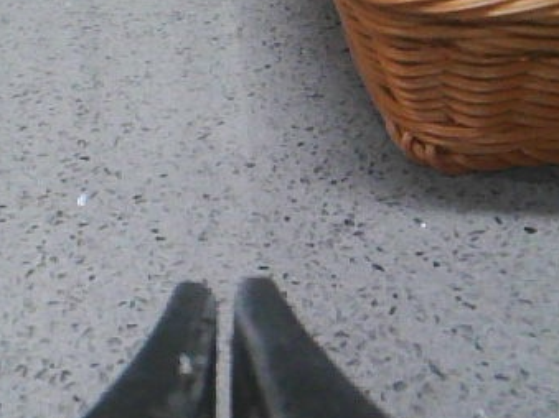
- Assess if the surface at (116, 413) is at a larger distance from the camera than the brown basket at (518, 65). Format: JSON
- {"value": false}
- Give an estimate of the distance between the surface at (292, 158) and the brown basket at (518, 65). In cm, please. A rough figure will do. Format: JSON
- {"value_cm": 7}
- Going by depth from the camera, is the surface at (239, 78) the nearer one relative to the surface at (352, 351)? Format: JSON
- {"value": false}
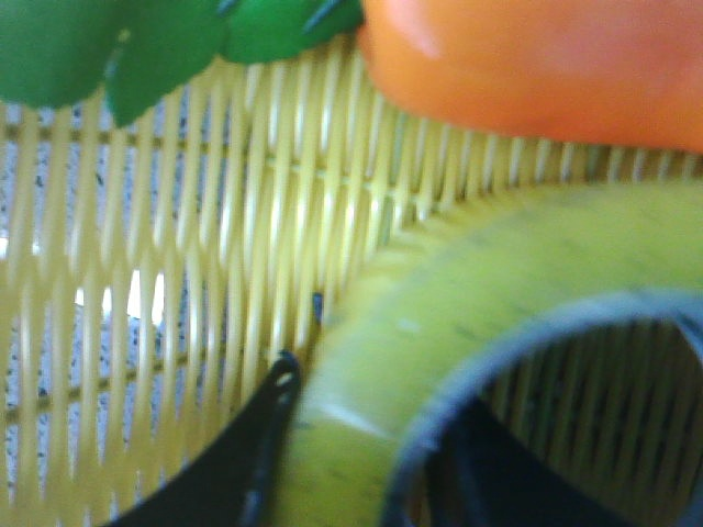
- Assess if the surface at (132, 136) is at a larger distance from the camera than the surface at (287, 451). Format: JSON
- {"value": true}
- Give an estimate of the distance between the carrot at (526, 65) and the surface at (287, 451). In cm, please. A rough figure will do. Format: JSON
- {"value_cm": 7}
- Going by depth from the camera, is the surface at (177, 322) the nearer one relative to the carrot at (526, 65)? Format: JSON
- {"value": false}
